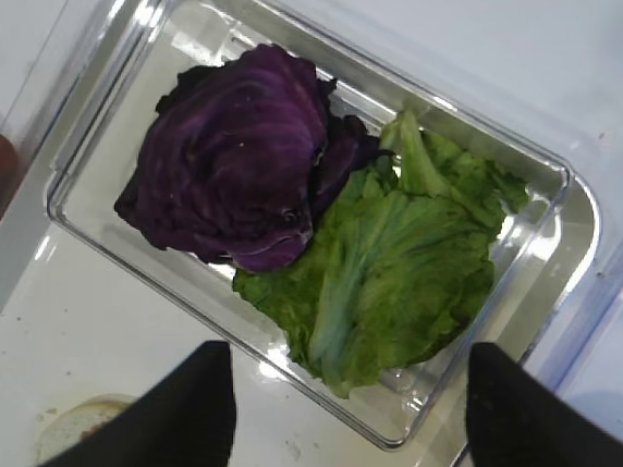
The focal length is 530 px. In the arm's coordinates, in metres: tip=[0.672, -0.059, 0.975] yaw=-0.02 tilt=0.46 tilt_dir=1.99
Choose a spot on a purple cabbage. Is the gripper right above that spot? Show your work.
Purple cabbage: at (245, 159)
Going straight down, the gripper lands at: (401, 323)
Gap right in the picture ≈ -0.071 m
Gap up in the picture ≈ 0.072 m
Picture right, in the arm's axes = (cos(yaw), sin(yaw)) = (cos(-0.02), sin(-0.02)) = (1.000, -0.020)
Picture up, in the arm's axes = (-sin(yaw), cos(yaw)) = (0.020, 1.000)
Move = gap right × picture right + gap up × picture up = -0.071 × (1.000, -0.020) + 0.072 × (0.020, 1.000) = (-0.070, 0.073) m
Goal = tip + move = (0.672, -0.059) + (-0.070, 0.073) = (0.602, 0.014) m
Distance to move = √((-0.070)² + 0.073²) = 0.101 m
Lined up (within 0.02 m)? 0.101 ≥ 0.02, so no
